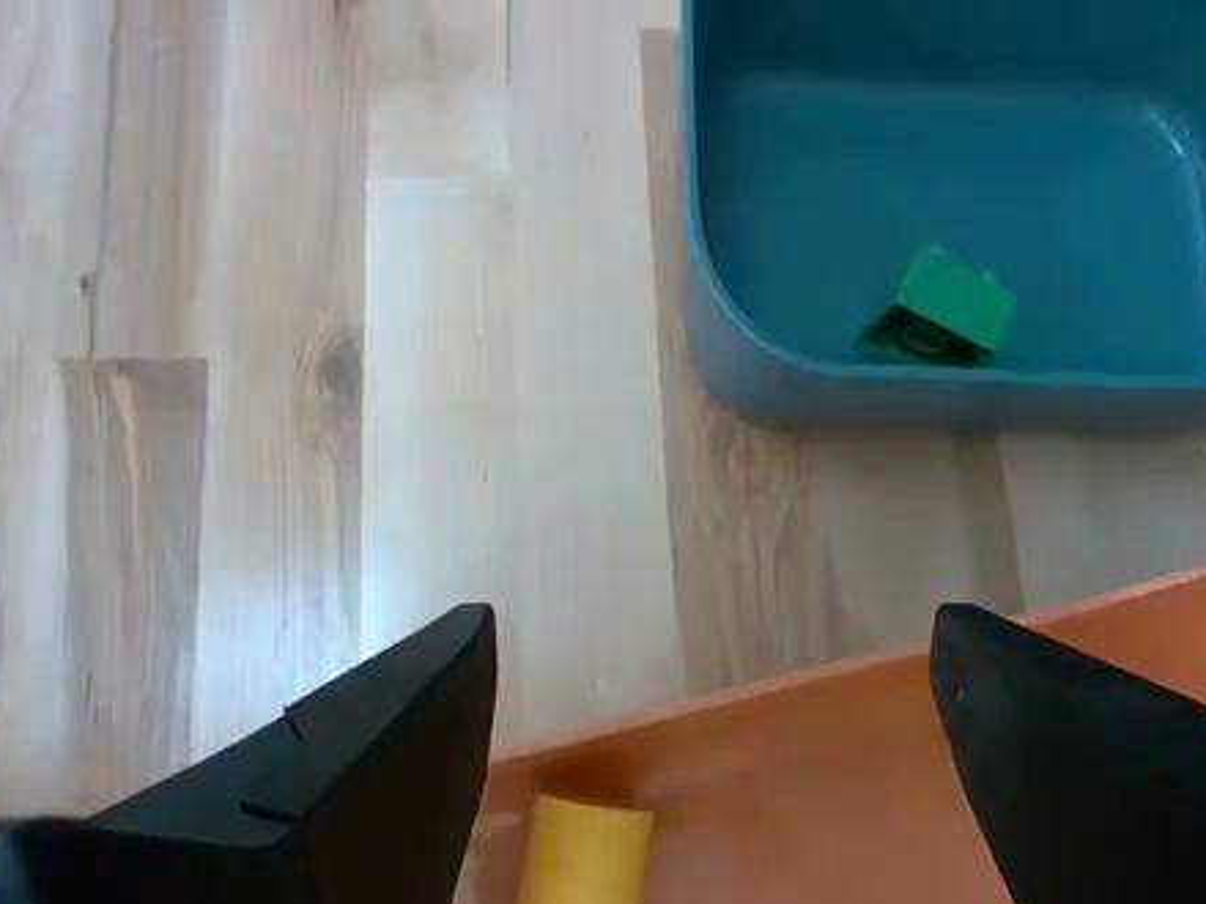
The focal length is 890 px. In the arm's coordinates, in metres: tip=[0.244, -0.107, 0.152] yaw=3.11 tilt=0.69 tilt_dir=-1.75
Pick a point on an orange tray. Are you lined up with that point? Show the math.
Orange tray: at (820, 872)
Going straight down, the gripper lands at: (615, 732)
Error right in the picture ≈ 0.060 m
Error up in the picture ≈ -0.036 m
Picture right, in the arm's axes = (cos(yaw), sin(yaw)) = (cos(3.11), sin(3.11)) = (-1.000, 0.032)
Picture up, in the arm's axes = (-sin(yaw), cos(yaw)) = (-0.032, -1.000)
Move = error right × picture right + error up × picture up = 0.060 × (-1.000, 0.032) + (-0.036) × (-0.032, -1.000) = (-0.059, 0.038) m
Target = tip + move = (0.244, -0.107) + (-0.059, 0.038) = (0.185, -0.069) m
Distance to move = √((-0.059)² + 0.038²) = 0.070 m
Lined up (within 0.02 m)? 0.070 ≥ 0.02, so no
